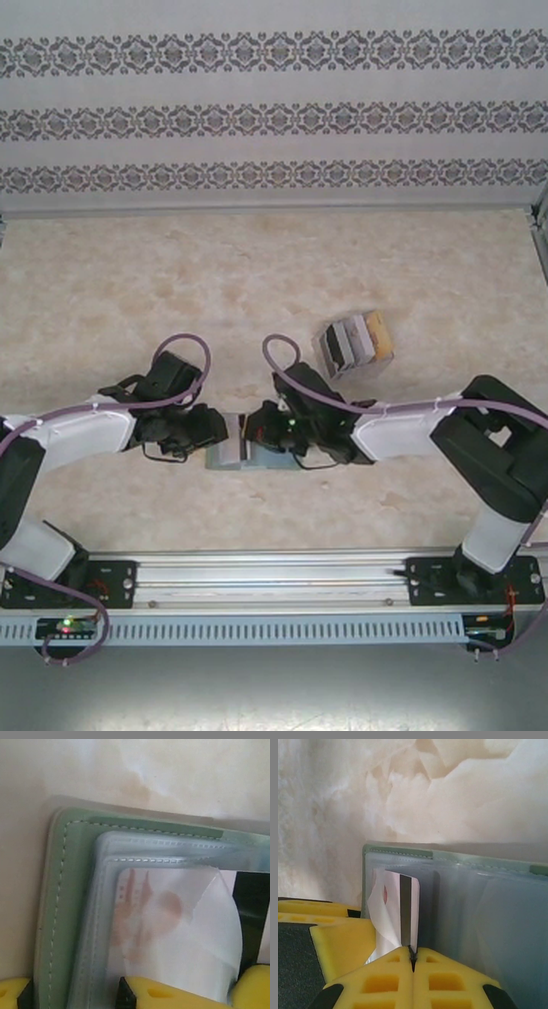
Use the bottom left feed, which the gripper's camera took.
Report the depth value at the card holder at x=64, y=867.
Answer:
81 mm
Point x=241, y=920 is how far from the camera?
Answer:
107 mm
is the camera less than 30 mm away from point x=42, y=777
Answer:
no
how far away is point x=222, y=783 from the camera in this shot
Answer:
110 mm
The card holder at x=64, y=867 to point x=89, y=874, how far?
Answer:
8 mm
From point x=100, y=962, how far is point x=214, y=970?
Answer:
40 mm
